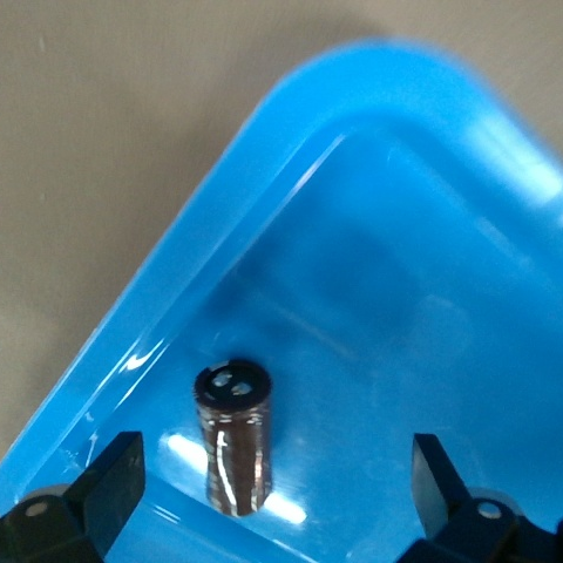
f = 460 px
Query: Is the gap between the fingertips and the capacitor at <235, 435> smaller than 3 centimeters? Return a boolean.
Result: true
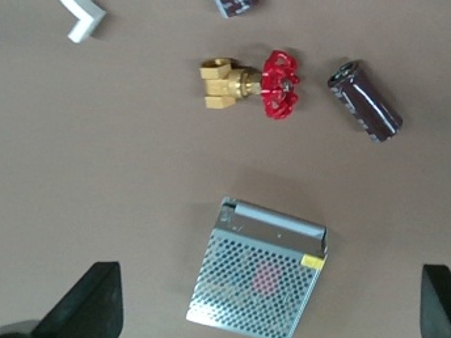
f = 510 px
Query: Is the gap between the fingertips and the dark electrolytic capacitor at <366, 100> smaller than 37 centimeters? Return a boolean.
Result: true
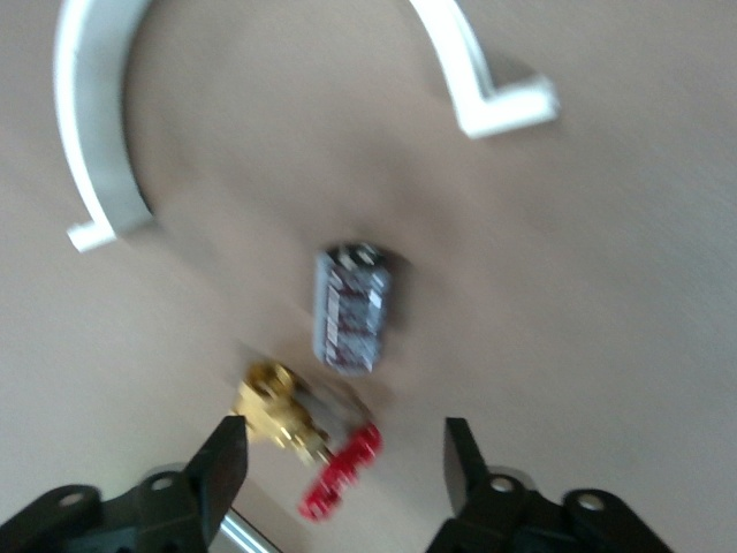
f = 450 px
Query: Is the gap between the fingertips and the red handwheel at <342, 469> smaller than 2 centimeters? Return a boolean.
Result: false
